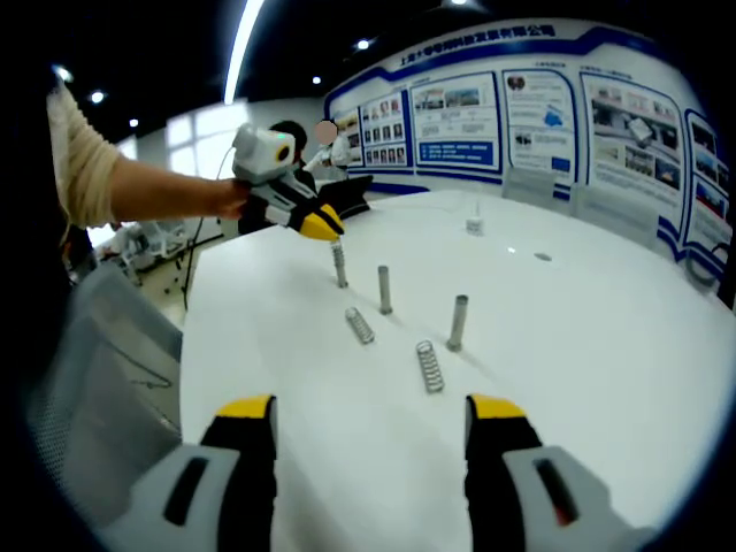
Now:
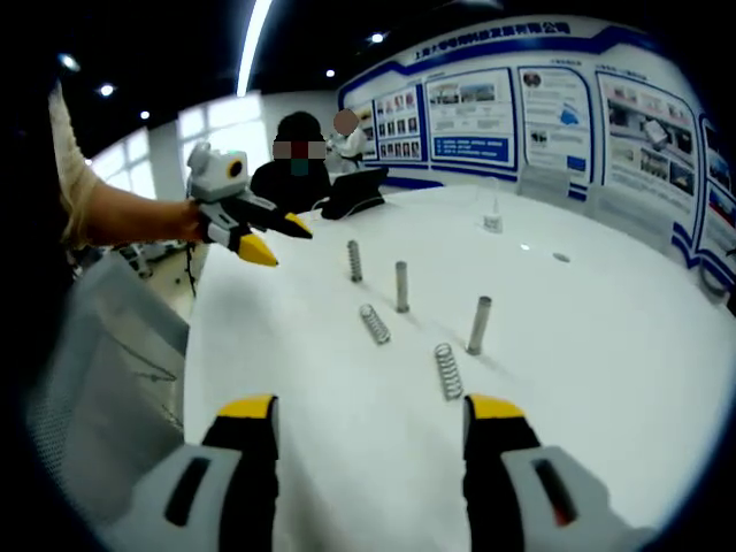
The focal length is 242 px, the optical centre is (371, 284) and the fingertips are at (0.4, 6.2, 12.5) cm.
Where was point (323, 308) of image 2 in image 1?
[310, 312]
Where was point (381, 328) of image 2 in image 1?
[366, 329]
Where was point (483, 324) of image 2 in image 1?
[462, 322]
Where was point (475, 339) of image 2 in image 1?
[455, 336]
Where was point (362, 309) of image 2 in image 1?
[348, 312]
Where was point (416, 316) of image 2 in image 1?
[399, 317]
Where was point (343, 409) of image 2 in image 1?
[331, 407]
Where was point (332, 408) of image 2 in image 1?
[321, 406]
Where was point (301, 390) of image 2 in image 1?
[290, 391]
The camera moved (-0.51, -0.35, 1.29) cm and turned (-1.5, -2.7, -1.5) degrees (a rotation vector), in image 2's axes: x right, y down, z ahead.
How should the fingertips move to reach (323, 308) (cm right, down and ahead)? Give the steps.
Same point in image 1: (310, 312)
Lens distortion: small
Corrected for the turn = (310, 312) rotated by (1.5, 2.7, 1.5) degrees = (322, 304)
Parallax in y = 304 - 308 = -4 px, too small to triangulate
Depth ≈ 28.7 cm
Right of the camera ≈ -5.8 cm
Down from the camera ≈ 3.0 cm
From the fingertips = (right, down, depth) - fingertips = (-5.8, 3.0, 28.7) - (0.4, 6.2, 12.5) = (-6.2, -3.2, 16.2) cm
If I closed now, would that point be between the fingertips? no
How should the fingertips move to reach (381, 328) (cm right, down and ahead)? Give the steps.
Same point in image 1: (366, 329)
Lens distortion: small
Corrected for the turn = (366, 329) rotated by (1.5, 2.7, 1.5) degrees = (376, 322)
Parallax in y = 322 - 328 = -6 px, too small to triangulate
Depth ≈ 23.5 cm
Right of the camera = (x - centre x) * depth / focal length = (381 - 371) * 23.5 / 242 = 1.0 cm
Down from the camera = (y - centre y) * depth / focal length = (328 - 284) * 23.5 / 242 = 4.3 cm
From the fingertips = (right, down, depth) - fingertips = (1.0, 4.3, 23.5) - (0.4, 6.2, 12.5) = (0.6, -1.9, 11.0) cm
If I closed now, would that point be between the fingertips? no
